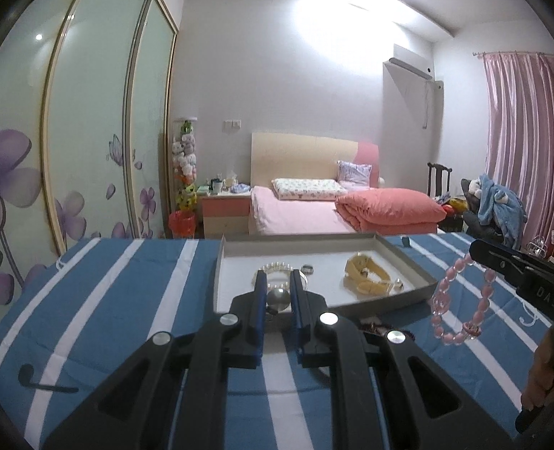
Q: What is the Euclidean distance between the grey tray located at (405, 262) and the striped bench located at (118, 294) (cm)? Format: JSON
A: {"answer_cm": 48.7}
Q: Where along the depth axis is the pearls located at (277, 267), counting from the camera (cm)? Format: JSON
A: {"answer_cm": 35.5}
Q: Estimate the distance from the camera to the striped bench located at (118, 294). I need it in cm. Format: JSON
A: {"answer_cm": 25.6}
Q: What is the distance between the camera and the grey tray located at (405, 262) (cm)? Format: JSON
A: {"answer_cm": 35.5}
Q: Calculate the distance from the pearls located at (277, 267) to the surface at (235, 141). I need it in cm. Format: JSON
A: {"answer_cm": 203.0}
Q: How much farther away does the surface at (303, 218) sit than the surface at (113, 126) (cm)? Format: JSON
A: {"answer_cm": 54.1}
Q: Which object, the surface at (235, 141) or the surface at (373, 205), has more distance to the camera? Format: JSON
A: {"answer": "surface at (235, 141)"}
